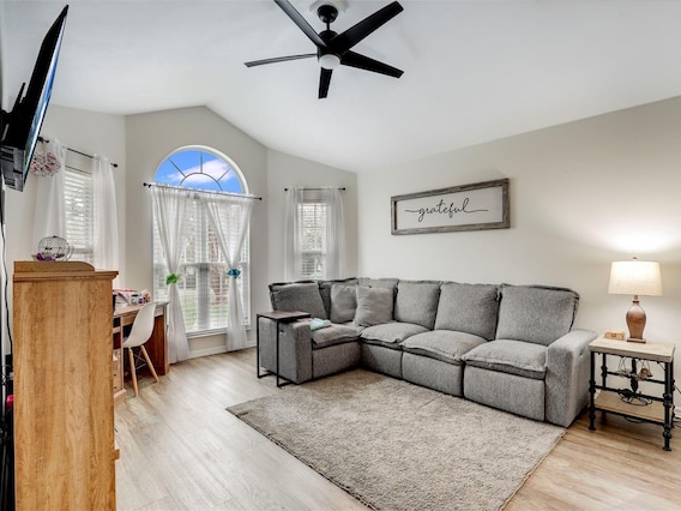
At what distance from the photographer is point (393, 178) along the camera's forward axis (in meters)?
4.91

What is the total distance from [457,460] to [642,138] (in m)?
2.94

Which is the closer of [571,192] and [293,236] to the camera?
[571,192]

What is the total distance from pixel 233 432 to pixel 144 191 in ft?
9.75

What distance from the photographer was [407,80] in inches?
127

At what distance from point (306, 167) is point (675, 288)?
4337 mm

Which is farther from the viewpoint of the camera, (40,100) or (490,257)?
(490,257)

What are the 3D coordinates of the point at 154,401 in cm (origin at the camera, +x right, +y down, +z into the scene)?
(-165, 130, 329)

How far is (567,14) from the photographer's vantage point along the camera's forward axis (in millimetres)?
2245

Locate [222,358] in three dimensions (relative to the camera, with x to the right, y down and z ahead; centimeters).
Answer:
(-148, 129, 462)

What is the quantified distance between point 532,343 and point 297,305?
99.2 inches

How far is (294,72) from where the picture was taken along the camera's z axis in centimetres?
337

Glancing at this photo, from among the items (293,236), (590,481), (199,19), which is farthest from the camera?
(293,236)

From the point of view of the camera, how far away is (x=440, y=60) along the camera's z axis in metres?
2.88

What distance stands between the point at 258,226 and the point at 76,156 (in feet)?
6.96

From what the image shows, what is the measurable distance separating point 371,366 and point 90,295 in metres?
3.04

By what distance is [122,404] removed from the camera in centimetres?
322

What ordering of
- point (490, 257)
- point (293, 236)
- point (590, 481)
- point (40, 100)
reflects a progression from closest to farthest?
point (40, 100) < point (590, 481) < point (490, 257) < point (293, 236)

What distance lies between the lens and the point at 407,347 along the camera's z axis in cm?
356

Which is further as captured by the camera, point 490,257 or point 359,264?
point 359,264

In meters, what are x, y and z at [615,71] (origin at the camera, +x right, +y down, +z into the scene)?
(2.06, -1.38, 2.60)

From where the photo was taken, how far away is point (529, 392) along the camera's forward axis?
2.74 meters

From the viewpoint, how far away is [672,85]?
8.60 ft
